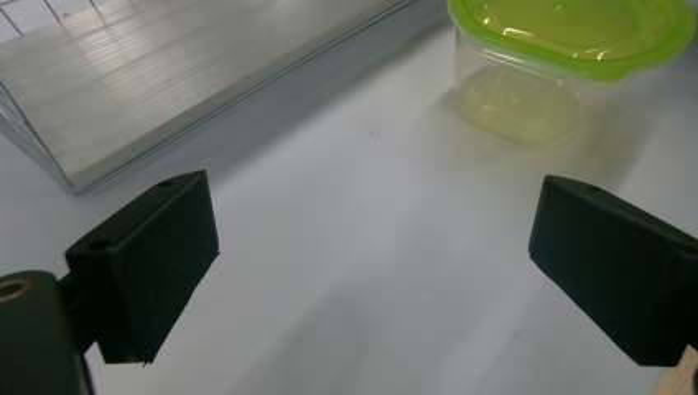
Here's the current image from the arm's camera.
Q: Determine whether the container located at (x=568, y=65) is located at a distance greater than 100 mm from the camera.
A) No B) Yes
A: B)
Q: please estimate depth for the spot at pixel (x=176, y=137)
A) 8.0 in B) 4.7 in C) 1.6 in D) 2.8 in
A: A)
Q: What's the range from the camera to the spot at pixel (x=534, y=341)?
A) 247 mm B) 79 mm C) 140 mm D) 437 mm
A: C)
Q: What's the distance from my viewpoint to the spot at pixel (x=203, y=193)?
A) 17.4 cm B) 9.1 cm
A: B)
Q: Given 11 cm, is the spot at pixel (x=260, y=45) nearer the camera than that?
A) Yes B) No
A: B)
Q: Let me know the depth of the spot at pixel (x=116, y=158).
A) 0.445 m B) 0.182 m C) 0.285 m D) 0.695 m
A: B)
